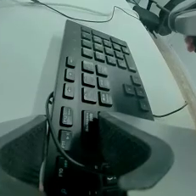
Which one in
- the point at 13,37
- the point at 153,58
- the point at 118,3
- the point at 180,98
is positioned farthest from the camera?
the point at 118,3

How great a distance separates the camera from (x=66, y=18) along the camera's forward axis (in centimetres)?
22.9

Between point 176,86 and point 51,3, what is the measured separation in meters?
0.34

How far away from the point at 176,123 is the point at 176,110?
25mm

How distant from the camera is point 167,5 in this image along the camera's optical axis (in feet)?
4.72

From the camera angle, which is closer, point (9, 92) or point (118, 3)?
point (9, 92)

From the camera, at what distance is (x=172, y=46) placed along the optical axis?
7.821 feet

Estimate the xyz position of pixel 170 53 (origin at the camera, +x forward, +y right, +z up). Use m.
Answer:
(2.401, 1.508, 0.801)

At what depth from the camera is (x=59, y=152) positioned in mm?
99

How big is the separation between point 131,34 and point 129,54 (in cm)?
16.9

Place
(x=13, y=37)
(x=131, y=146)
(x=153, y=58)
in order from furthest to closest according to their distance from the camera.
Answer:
1. (x=153, y=58)
2. (x=13, y=37)
3. (x=131, y=146)

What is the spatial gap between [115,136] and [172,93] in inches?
8.08

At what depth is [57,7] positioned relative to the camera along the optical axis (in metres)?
0.24

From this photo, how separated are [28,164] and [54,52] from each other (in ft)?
0.49

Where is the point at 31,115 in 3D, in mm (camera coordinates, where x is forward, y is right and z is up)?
(126, -67, -21)

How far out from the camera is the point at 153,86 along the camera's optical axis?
22.9cm

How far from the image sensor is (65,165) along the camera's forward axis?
0.10 m

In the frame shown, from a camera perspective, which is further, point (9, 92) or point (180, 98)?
point (180, 98)

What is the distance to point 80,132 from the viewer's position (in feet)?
0.38

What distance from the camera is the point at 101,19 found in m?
0.28

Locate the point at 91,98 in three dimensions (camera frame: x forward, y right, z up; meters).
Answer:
(0.124, -0.006, -0.001)

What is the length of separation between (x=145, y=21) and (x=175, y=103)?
1.71m

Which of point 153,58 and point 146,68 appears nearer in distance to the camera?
point 146,68
